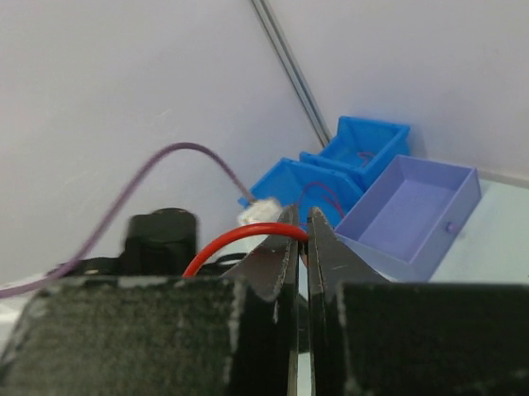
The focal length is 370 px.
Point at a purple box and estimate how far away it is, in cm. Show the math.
Position in the image: (402, 226)
Edge pixels: (373, 184), (454, 238)
Size in the image = √((454 - 373)² + (238 - 184)²) = 97 px
Real size ≈ 18.0 cm
Depth = focal length · real size / size in the image = 370 · 18.0 / 97 = 68.7 cm
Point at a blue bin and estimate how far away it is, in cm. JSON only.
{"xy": [364, 146], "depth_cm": 89.2}
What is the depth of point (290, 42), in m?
0.887
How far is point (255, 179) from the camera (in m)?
0.951
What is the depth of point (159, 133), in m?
0.774
